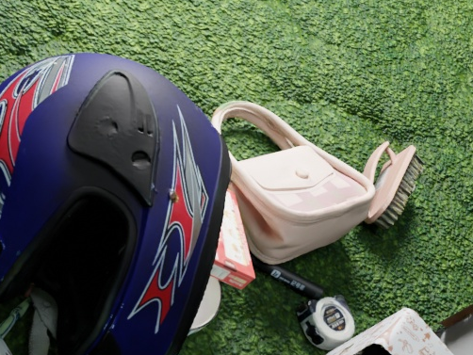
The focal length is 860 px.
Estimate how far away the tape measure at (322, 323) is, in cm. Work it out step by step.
Edge pixels: (311, 299), (335, 348)
Actual span ≈ 6.9 cm
Apparent span = √((335 − 311)² + (348 − 299)²) = 55 px
Depth = focal length × actual span ÷ apparent span = 860 × 6.9 ÷ 55 = 107.9 cm
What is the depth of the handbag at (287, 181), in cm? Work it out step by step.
Edge pixels: (236, 100), (286, 262)
Actual span ≈ 22.4 cm
Apparent span = √((286 − 236)² + (262 − 100)²) = 170 px
Depth = focal length × actual span ÷ apparent span = 860 × 22.4 ÷ 170 = 113.3 cm
